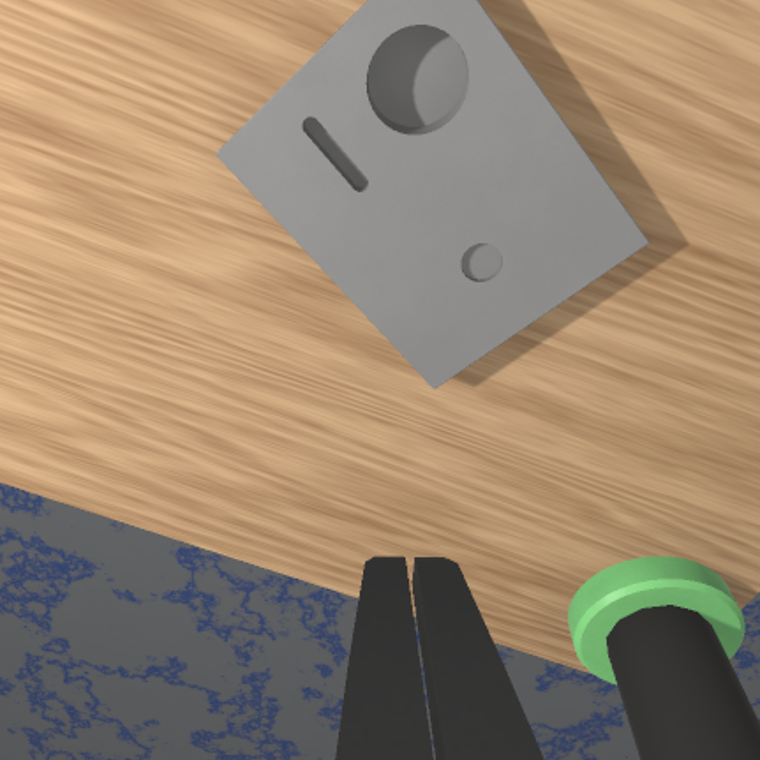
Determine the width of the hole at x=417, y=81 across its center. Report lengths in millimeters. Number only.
37
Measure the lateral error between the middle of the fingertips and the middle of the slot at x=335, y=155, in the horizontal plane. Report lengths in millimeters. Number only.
24
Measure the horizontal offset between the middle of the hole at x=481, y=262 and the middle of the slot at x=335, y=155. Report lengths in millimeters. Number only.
74
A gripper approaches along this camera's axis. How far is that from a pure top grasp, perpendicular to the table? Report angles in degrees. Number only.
30
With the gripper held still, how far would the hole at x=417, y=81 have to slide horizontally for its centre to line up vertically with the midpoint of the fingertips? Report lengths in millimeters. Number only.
23
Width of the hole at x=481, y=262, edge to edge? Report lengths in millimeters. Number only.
17
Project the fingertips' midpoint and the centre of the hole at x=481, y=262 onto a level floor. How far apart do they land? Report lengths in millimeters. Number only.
60
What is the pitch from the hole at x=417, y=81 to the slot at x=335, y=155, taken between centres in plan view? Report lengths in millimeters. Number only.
40
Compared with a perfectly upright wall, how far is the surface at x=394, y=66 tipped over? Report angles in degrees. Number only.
90
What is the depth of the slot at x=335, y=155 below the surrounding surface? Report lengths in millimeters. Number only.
8
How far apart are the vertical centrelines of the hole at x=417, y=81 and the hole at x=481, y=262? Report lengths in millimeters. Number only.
76
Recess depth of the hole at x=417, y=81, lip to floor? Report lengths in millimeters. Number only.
16
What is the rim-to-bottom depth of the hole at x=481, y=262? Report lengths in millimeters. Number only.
3
